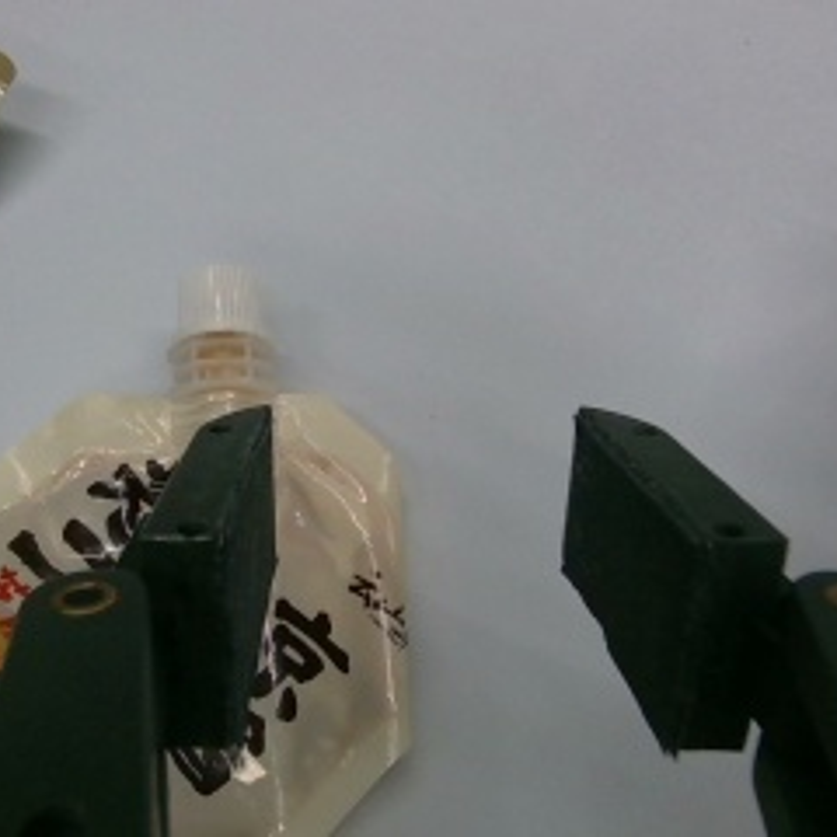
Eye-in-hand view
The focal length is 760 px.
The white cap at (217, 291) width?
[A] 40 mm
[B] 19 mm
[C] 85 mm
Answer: B
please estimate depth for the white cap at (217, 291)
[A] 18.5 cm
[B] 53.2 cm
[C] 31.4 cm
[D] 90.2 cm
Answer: A
